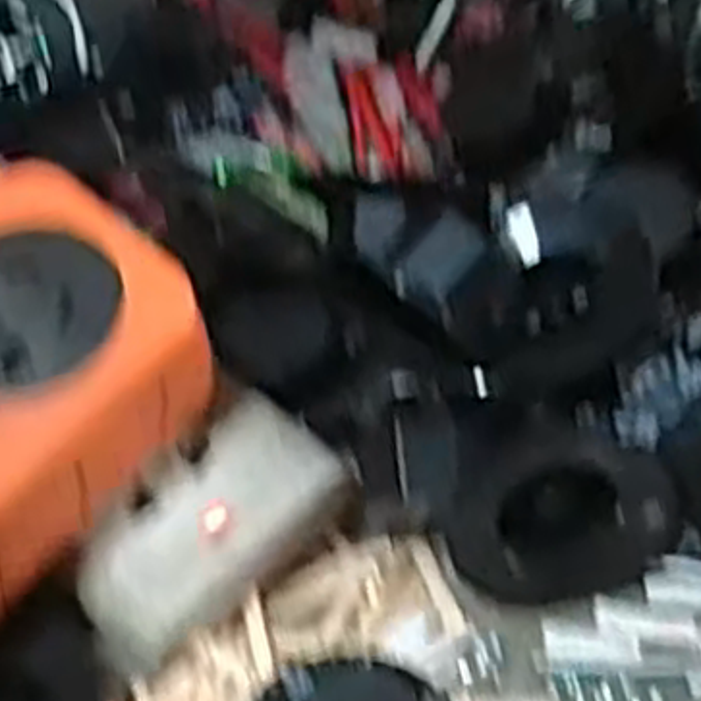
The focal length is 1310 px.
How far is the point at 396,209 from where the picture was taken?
31.5 cm

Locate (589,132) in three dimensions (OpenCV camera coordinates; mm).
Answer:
(57, -52, 338)

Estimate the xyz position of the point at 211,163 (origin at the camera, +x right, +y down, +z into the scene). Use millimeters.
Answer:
(-38, -50, 363)

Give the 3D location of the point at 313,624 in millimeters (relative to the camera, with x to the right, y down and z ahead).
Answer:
(-8, 60, 285)

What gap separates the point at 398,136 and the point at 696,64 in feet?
0.261

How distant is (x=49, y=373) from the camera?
0.839ft

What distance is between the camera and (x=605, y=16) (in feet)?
1.210

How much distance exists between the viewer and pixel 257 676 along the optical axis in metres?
0.277

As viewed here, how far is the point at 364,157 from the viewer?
368 millimetres

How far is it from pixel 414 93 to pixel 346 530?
137 mm

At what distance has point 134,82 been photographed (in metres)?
0.368

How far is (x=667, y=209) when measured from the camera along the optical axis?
32.7 centimetres

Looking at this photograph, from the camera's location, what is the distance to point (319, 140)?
0.376 metres

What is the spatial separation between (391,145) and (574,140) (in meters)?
0.054

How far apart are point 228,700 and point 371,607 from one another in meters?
0.040

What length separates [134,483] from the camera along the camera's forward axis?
11.07 inches
